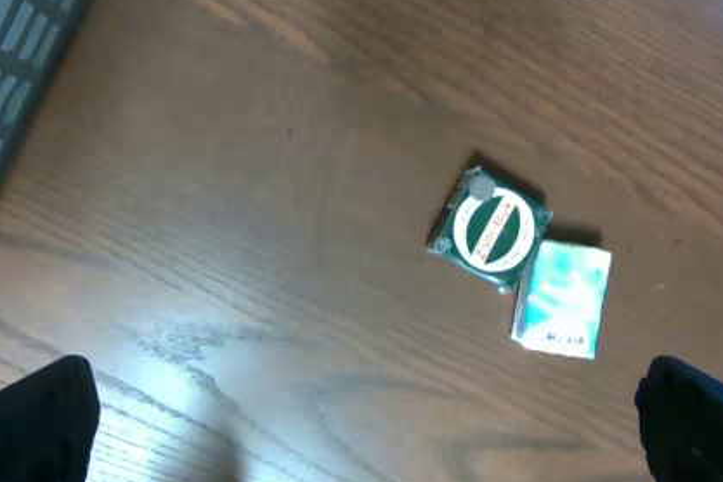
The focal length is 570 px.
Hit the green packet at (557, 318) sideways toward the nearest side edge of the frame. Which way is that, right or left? right
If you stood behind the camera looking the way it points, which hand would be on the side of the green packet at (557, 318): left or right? right
